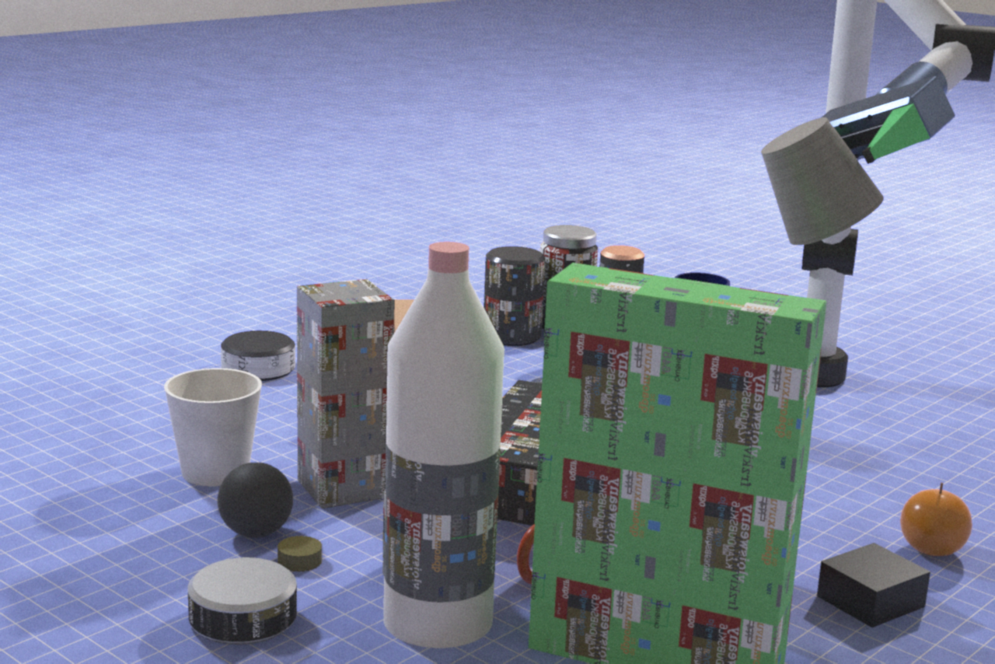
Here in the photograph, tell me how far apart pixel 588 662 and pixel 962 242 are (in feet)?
4.88

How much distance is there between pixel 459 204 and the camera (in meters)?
2.49

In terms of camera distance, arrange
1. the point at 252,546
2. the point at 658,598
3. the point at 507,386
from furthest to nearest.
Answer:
the point at 507,386, the point at 252,546, the point at 658,598

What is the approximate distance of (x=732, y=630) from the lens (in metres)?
1.08

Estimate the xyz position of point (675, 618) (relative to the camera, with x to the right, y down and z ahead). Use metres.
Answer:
(0.132, 0.212, 1.091)

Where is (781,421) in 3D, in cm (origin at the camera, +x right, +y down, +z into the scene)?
(19.6, 6.2, 101.5)

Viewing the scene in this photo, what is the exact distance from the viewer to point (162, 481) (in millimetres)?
1411

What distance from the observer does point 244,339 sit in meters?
1.70

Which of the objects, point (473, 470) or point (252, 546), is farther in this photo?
point (252, 546)

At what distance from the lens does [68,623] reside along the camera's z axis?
1.16 meters

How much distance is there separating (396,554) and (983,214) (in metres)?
1.75

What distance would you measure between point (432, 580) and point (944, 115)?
62.8cm

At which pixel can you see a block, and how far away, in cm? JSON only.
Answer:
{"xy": [873, 584], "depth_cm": 120.1}

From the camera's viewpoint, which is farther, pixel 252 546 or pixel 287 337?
pixel 287 337

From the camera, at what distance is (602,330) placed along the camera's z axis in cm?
104.7

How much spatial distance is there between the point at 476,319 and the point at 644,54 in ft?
10.93

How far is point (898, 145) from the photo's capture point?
1292 mm

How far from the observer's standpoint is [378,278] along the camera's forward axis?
2070 millimetres
